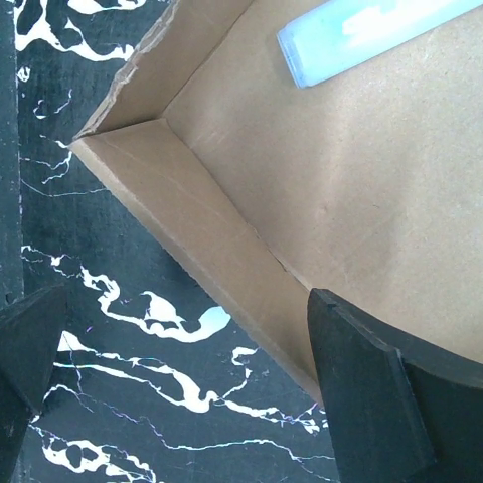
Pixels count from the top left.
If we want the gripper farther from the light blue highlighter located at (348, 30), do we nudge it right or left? Left
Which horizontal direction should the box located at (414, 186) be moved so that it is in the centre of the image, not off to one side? Left
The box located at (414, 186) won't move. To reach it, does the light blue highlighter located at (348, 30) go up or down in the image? Down
